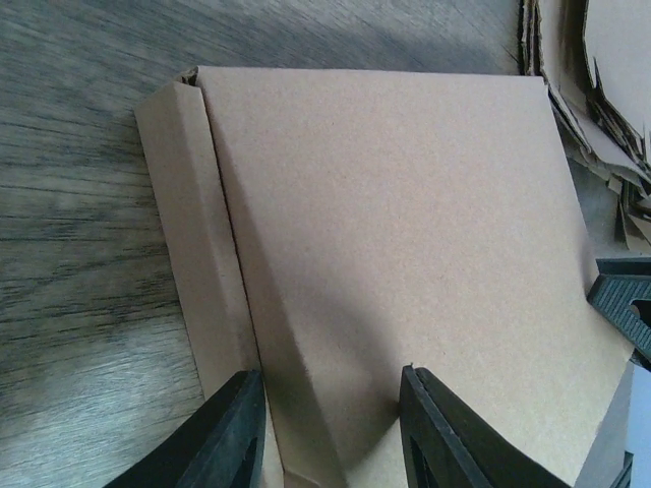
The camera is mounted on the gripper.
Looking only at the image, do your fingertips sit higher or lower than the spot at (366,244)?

lower

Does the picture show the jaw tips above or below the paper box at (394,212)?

below

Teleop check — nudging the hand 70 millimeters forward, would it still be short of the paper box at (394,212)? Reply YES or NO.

NO

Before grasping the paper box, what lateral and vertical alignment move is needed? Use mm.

right: 18, up: 33

